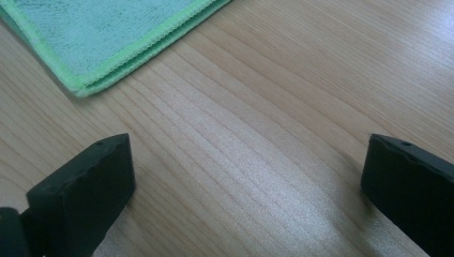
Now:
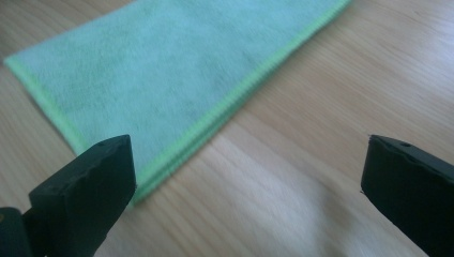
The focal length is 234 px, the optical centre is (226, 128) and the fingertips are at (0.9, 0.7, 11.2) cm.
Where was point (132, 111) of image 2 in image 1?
[94, 15]
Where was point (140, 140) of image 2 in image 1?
[100, 39]
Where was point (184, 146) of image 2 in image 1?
[145, 46]
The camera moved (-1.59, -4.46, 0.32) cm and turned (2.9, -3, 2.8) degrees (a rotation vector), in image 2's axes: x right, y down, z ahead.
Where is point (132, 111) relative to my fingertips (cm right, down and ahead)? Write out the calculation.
Match in image 1: (94, 15)
Lens distortion: small
Corrected for the turn = (94, 15) rotated by (-2.9, 3, -2.8) degrees = (108, 38)
Disparity in y = 38 - 111 = -73 px
Pixels from centre = 38 - 128 = -90 px
Depth = (focal length * move down - pixels from centre * move ahead) / disparity = (234 * (-4.46) - (-90) * 0.32) / (-73) = (-1043.64 - (-28.8)) / (-73) = -1014.84 / (-73) = 13.9 cm
Right of the camera = (x - centre x) * depth / focal length = (132 - 226) * 13.9 / 234 = -5.6 cm
Down from the camera = (y - centre y) * depth / focal length = (111 - 128) * 13.9 / 234 = -1.0 cm
Offset = (right, down, depth) - fingertips = (-5.6, -1.0, 13.9) - (0.9, 0.7, 11.2) = (-6.5, -1.7, 2.7) cm
Between the fingers? no
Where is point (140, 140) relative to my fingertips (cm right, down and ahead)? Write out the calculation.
Match in image 1: (100, 39)
Lens distortion: small
Corrected for the turn = (100, 39) rotated by (-2.9, 3, -2.8) degrees = (114, 60)
Disparity in y = 60 - 140 = -80 px
Pixels from centre = 60 - 128 = -68 px
Depth = (focal length * move down - pixels from centre * move ahead) / disparity = (234 * (-4.46) - (-68) * 0.32) / (-80) = (-1043.64 - (-21.76)) / (-80) = -1021.88 / (-80) = 12.8 cm
Right of the camera = (x - centre x) * depth / focal length = (140 - 226) * 12.8 / 234 = -4.7 cm
Down from the camera = (y - centre y) * depth / focal length = (140 - 128) * 12.8 / 234 = 0.7 cm
Offset = (right, down, depth) - fingertips = (-4.7, 0.7, 12.8) - (0.9, 0.7, 11.2) = (-5.6, 0.0, 1.6) cm
Between the fingers? no
